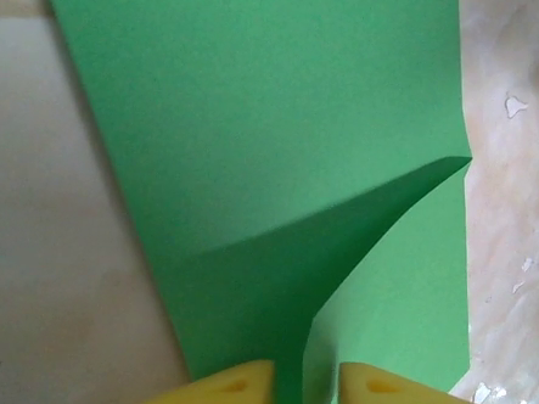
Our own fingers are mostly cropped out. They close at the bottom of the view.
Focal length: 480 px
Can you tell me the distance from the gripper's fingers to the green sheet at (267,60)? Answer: 2.5 in in a straight line.
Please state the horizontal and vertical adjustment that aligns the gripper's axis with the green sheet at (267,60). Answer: Move the gripper 0.3 in to the left and 2.3 in up.
